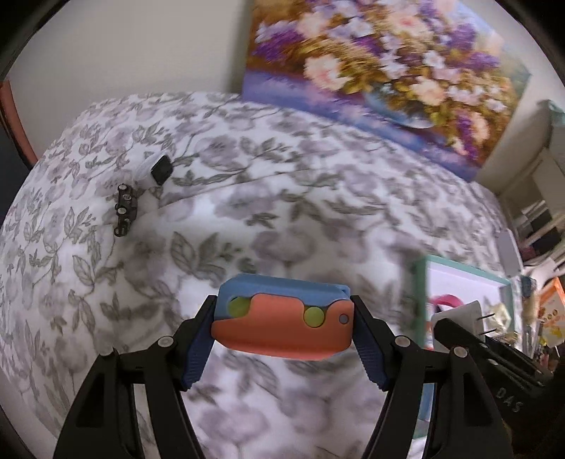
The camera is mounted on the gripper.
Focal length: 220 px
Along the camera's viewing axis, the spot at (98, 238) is 20.0 centimetres out.
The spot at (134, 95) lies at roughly 35.5 centimetres from the camera.
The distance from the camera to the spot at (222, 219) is 24.0 centimetres.
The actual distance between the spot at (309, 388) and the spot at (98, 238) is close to 29.6 centimetres.
